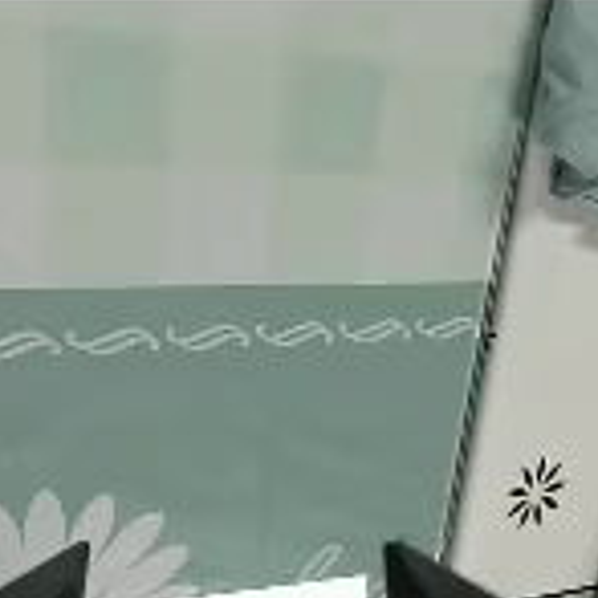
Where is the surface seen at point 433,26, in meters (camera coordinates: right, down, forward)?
(0.049, -0.100, 0.359)

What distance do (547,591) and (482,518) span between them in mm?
78

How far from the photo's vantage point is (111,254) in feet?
1.051

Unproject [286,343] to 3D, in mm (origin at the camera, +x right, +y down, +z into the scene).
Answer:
(-5, 17, 365)

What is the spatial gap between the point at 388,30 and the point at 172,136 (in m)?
0.090

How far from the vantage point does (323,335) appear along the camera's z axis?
1.222 feet

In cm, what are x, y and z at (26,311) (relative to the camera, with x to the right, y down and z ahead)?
(-9.2, 0.4, 31.0)

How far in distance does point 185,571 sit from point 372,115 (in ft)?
0.633

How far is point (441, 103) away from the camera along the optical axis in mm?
370

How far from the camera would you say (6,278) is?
304 mm

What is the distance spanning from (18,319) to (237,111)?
0.104 m

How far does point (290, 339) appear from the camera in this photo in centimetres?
36.6

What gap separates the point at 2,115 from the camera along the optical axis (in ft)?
0.950

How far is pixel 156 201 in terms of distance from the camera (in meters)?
0.323

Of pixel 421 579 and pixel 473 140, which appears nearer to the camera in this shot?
pixel 421 579

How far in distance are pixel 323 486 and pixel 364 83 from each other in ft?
0.538

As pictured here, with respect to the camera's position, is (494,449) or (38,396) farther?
(494,449)

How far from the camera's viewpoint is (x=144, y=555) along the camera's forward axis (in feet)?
1.174

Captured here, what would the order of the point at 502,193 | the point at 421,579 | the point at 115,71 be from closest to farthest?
the point at 421,579
the point at 115,71
the point at 502,193

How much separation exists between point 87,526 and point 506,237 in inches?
8.11

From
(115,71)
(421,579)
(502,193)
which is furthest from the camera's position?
(502,193)

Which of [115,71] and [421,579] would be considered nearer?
[421,579]

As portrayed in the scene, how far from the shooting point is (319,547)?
402mm
